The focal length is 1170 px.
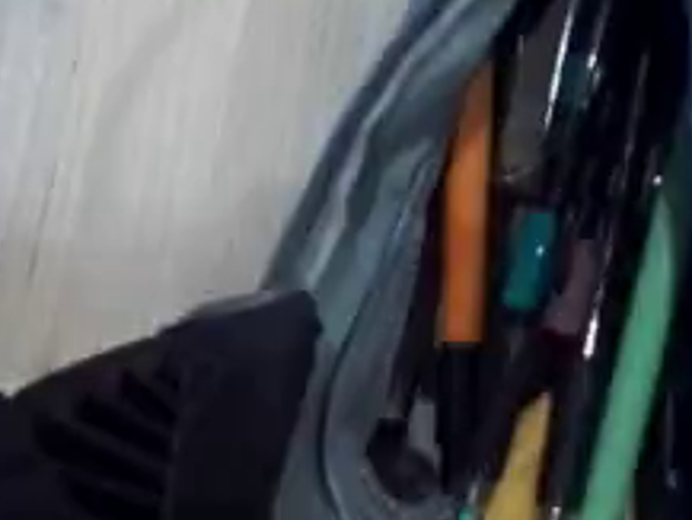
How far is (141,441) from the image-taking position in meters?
0.15

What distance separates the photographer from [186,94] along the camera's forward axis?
1.015 feet

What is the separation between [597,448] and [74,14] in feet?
0.56

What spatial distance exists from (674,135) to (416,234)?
65 millimetres

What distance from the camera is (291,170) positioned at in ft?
1.00

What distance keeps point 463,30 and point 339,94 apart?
9.4cm

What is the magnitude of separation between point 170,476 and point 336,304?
82 millimetres

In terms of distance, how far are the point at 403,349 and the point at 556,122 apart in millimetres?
62

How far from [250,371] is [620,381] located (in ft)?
0.36

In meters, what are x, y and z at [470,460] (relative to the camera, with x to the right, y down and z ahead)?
(0.028, 0.045, 0.262)

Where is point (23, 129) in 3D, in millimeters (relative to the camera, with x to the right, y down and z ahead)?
(-78, -33, 310)

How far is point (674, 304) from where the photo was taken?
0.25 metres

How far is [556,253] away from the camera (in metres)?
0.26

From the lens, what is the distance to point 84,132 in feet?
1.01

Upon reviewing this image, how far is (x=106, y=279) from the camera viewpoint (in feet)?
1.00

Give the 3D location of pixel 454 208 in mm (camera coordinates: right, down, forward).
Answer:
(25, -12, 272)

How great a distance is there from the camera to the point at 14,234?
306mm

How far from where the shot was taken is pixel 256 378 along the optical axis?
17.4 centimetres
